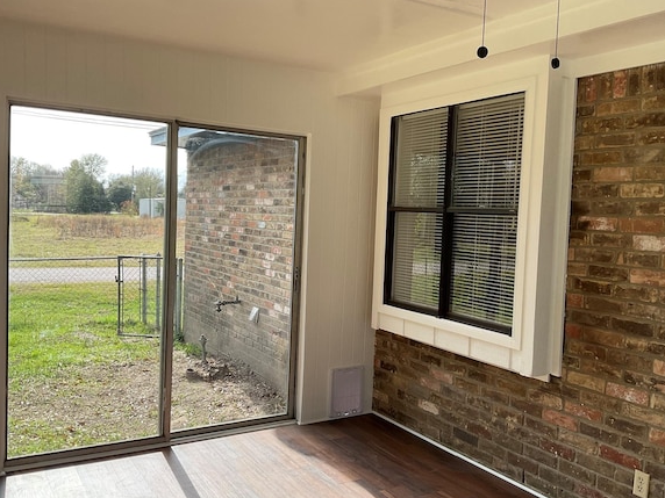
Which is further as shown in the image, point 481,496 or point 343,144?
point 343,144

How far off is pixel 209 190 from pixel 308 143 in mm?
766

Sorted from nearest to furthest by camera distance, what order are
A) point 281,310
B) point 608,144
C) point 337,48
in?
point 608,144
point 337,48
point 281,310

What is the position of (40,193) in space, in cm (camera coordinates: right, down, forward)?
(-164, -31, 345)

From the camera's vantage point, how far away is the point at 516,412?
3.37 meters

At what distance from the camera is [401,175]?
3.99 metres

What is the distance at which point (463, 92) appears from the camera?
136 inches

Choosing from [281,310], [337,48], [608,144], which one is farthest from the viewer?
[281,310]

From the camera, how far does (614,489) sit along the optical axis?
113 inches

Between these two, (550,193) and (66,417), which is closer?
(550,193)

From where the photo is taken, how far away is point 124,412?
12.3 ft

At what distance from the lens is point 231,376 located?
4113mm

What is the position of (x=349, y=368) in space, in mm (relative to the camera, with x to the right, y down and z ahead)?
(124, 873, 4433)

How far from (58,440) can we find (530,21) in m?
3.40

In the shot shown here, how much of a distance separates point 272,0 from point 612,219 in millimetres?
1894

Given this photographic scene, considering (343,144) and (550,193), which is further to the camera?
(343,144)

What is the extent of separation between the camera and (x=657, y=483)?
269 centimetres

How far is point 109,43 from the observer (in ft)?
11.5

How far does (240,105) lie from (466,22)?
1.58m

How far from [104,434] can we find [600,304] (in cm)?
291

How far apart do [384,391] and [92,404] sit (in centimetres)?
197

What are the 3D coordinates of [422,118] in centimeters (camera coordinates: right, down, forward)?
(57, -82, 380)

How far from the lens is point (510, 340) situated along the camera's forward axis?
3.14 metres
